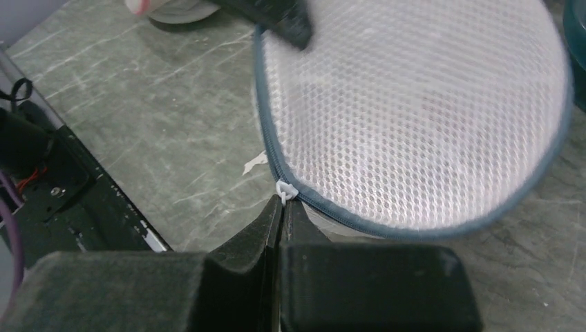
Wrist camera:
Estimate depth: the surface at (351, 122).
Roughly 14.7 centimeters.

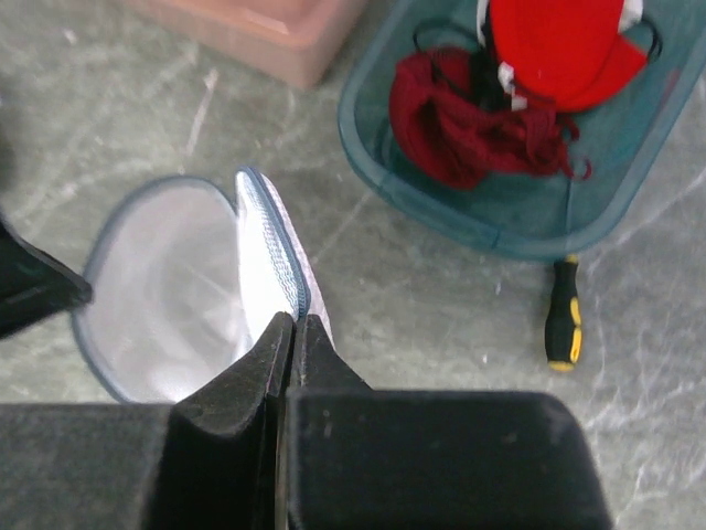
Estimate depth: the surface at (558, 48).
Roughly 44.5 centimeters.

